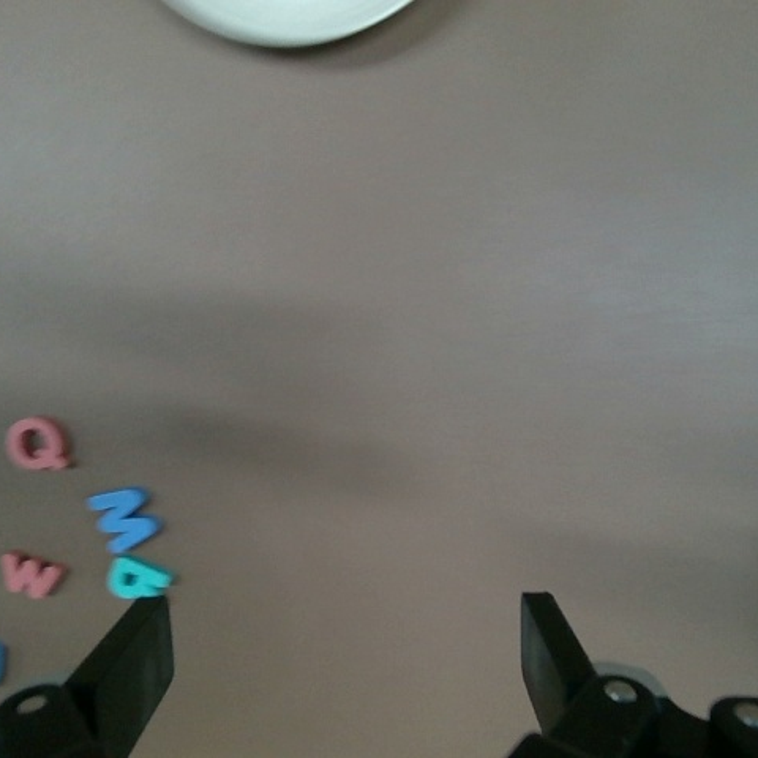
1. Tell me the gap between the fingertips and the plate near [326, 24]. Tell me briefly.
The straight-line distance between the gripper tips and the plate near [326, 24] is 29.0 centimeters.
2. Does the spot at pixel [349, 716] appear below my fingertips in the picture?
Yes.
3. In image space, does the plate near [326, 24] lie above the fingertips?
Yes.
